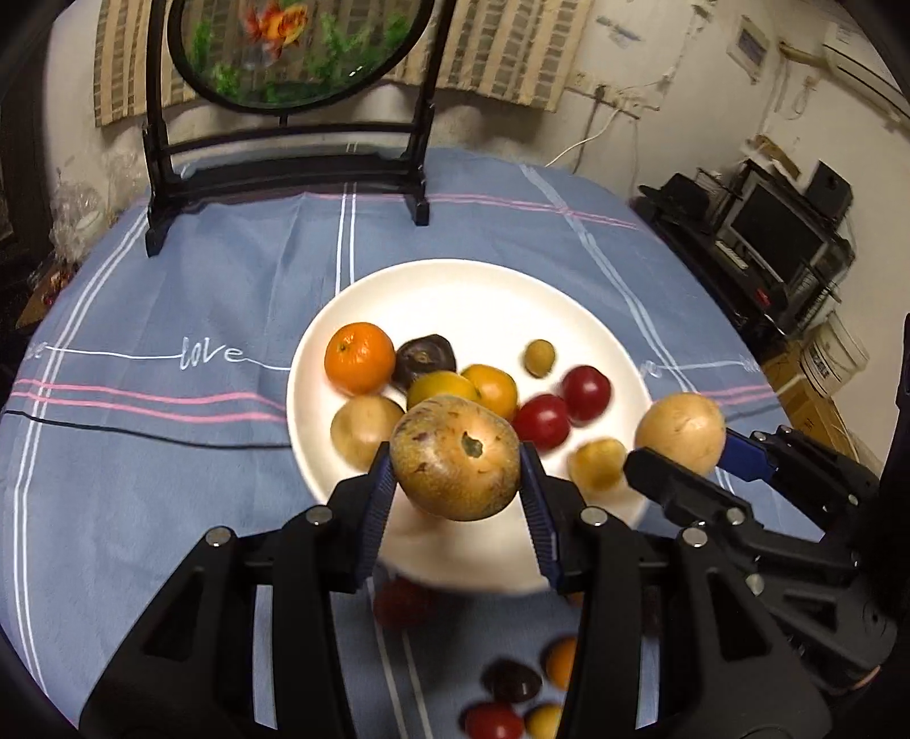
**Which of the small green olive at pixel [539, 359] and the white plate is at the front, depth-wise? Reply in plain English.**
I'd say the small green olive.

